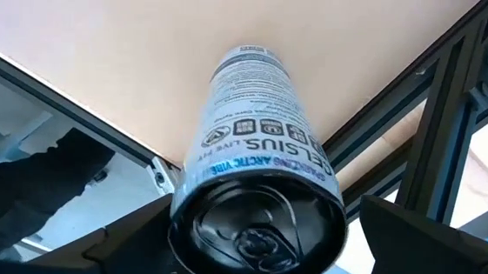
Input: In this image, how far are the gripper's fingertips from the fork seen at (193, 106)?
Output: not found
